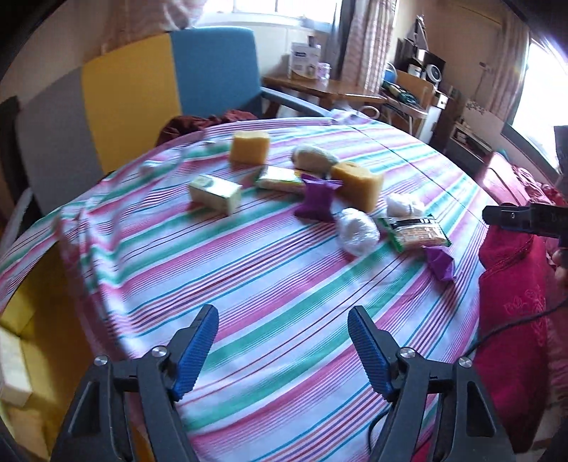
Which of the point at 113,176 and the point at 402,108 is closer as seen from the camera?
the point at 113,176

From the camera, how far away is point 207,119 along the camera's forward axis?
0.530m

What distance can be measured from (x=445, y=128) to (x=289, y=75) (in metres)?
1.966

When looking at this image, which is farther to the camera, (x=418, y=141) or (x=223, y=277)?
(x=418, y=141)

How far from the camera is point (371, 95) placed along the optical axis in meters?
0.914

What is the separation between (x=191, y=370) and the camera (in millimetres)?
72

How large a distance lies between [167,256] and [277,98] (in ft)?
2.717

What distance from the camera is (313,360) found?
0.170 m

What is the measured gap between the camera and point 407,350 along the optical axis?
2.74 inches

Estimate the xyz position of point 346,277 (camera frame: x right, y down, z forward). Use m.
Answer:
(0.070, 0.031, 0.229)

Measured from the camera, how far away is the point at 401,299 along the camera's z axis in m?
0.212

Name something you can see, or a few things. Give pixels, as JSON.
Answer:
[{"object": "pale box", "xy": [12, 371]}]

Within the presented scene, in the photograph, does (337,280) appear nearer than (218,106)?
Yes

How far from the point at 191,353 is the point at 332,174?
0.303 metres

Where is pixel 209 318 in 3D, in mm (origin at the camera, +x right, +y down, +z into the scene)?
(-37, 36, 103)

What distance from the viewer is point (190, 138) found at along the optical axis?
1.278 feet

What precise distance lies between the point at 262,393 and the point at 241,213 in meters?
0.214

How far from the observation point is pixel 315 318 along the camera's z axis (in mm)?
197
